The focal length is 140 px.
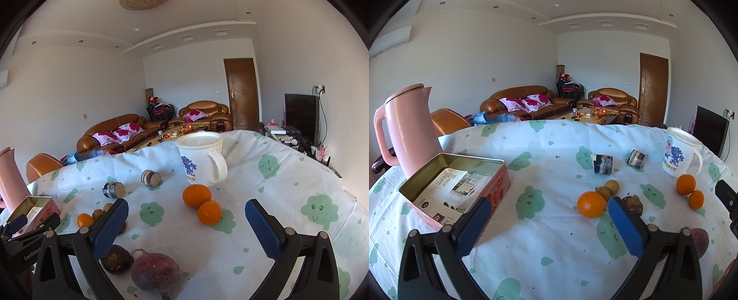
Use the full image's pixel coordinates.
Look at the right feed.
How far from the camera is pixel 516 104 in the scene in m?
2.245

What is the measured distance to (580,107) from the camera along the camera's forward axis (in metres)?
3.234

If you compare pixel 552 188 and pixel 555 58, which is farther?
pixel 555 58

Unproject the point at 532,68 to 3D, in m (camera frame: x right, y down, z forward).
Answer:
(-0.436, -2.329, 3.138)

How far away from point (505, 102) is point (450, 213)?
7.911ft

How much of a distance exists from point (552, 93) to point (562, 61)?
1.410m

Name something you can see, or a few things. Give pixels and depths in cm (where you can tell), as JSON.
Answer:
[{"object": "pink kettle", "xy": [409, 131]}, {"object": "open pink tin", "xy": [461, 182], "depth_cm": 24.6}, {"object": "dark mangosteen", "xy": [633, 204], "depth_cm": 16.6}]

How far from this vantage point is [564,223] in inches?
6.89

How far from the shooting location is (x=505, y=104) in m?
2.252

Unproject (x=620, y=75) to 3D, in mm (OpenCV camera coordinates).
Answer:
(2031, -2341, 3147)

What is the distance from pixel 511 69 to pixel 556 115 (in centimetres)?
180.5

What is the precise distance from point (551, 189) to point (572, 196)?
3.7 centimetres

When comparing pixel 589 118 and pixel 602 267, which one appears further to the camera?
pixel 589 118

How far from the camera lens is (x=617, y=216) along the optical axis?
0.278 feet

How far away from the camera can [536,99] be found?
275.9cm

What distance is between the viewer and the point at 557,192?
8.97 inches

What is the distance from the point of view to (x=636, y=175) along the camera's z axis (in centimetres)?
25.6

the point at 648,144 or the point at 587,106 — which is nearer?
the point at 648,144
